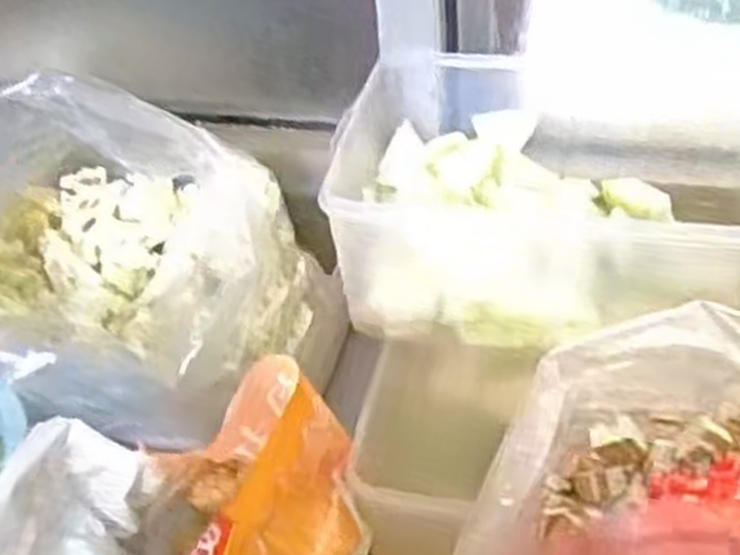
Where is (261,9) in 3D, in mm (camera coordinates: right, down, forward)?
(-128, -316, 1187)

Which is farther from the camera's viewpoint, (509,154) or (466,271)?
(509,154)

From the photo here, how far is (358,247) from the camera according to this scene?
0.596 m

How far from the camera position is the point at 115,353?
62.9cm

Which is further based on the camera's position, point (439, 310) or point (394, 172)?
point (394, 172)

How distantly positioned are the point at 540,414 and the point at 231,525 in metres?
0.167

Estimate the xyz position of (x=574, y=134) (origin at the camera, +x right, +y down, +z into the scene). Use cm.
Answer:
(14.5, -10.2, 70.6)

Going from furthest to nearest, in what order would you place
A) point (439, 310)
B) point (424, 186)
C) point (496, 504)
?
point (424, 186) > point (439, 310) > point (496, 504)

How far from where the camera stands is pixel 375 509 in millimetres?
550

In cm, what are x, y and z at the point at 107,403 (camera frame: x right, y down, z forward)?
(-15.8, 7.6, 60.8)

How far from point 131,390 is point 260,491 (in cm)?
16.5

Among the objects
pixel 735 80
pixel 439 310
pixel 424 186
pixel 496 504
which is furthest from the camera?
pixel 735 80

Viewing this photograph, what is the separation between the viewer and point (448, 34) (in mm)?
717

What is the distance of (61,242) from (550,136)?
1.283ft

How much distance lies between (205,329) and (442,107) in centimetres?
24.0

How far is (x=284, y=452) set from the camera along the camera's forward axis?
0.483 metres

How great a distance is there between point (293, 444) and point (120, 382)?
0.165 meters

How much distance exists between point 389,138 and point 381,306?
0.145 meters

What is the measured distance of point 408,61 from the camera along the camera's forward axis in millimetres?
688

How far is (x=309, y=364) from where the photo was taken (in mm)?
674

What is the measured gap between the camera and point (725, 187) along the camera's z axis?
0.671 m

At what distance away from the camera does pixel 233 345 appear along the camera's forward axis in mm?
630

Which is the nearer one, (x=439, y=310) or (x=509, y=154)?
(x=439, y=310)
